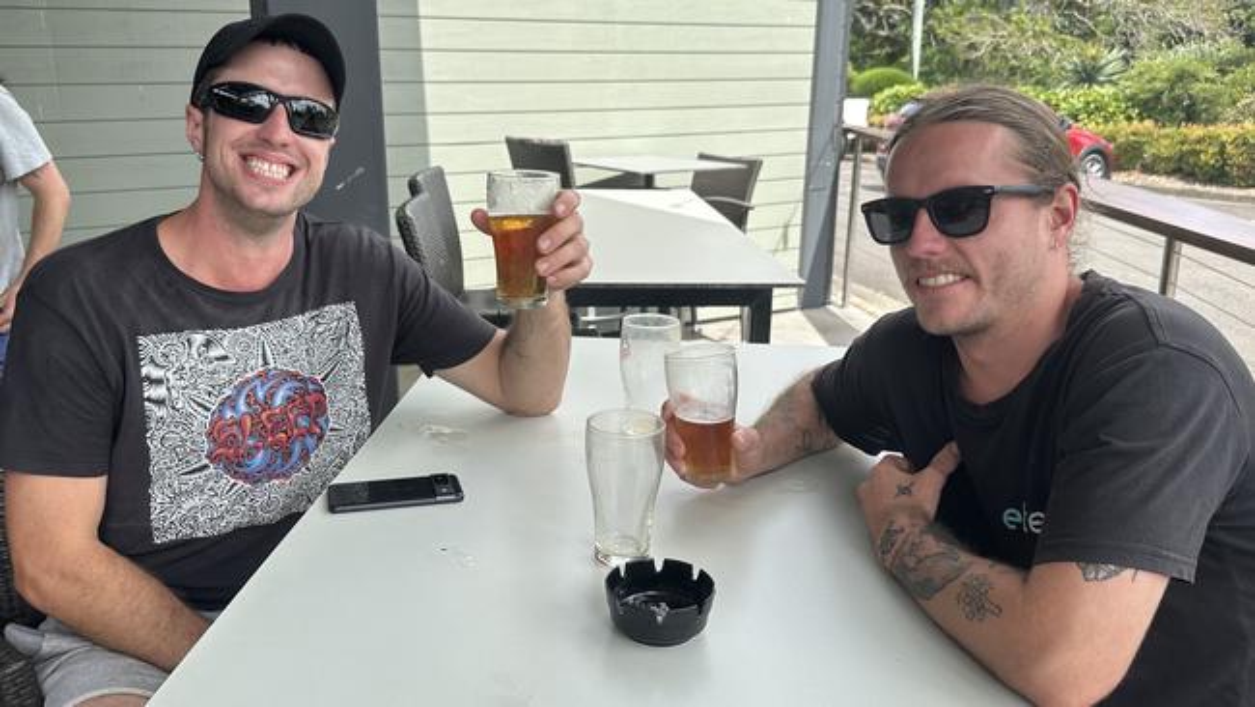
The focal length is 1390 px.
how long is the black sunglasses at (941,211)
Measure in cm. 18
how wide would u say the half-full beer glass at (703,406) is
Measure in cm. 6
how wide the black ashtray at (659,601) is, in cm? 9
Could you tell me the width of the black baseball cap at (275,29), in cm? 16
